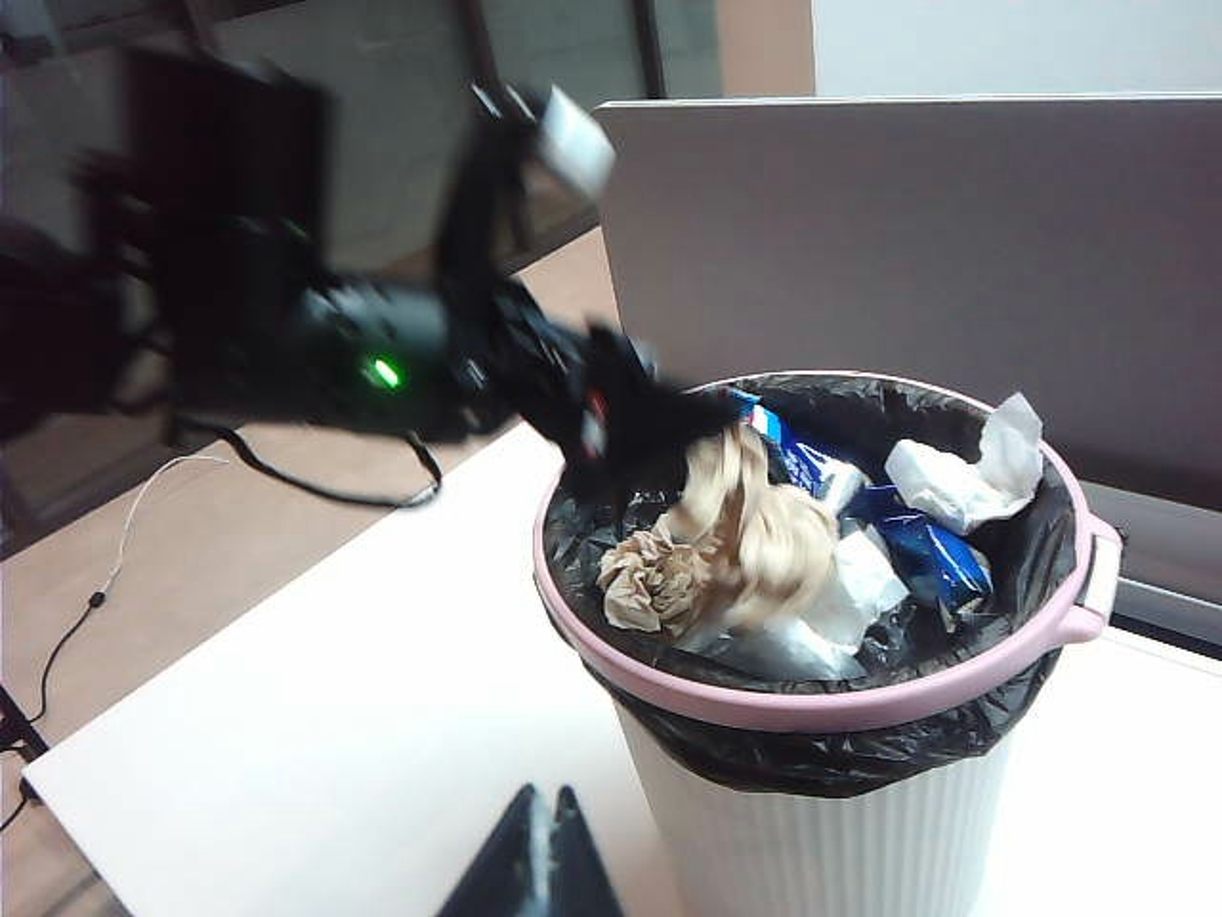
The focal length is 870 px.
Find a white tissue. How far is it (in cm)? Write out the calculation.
Position in the image: (965, 495)
Opposite edges: (904, 499), (1038, 445)
Size in the image = √((1038 - 904)² + (499 - 445)²) = 144 px
Actual size ≈ 6.3 cm
Depth = focal length · actual size / size in the image = 870 · 6.3 / 144 = 38.1 cm
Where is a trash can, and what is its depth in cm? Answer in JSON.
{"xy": [808, 797], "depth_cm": 33.8}
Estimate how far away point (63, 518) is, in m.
2.564
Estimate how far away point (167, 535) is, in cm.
245.0
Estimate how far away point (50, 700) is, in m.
1.945
